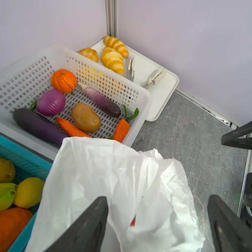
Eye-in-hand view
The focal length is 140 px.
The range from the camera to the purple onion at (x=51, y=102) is 43 centimetres.
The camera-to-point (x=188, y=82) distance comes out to 58 centimetres.
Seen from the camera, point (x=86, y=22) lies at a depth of 56 centimetres.
